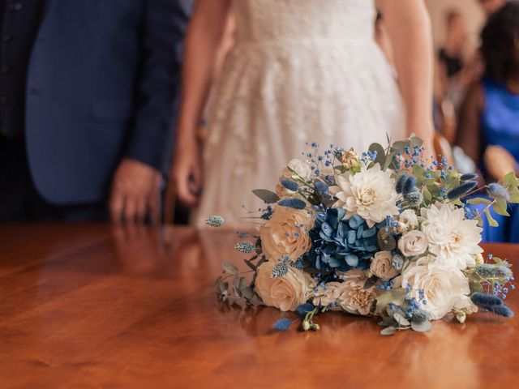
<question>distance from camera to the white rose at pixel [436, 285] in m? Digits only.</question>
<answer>1.46</answer>
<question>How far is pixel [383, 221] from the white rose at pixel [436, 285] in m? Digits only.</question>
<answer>0.11</answer>
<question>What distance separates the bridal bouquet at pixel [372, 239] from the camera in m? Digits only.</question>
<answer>1.48</answer>
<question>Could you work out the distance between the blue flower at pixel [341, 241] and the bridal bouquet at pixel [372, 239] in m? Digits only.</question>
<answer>0.04</answer>
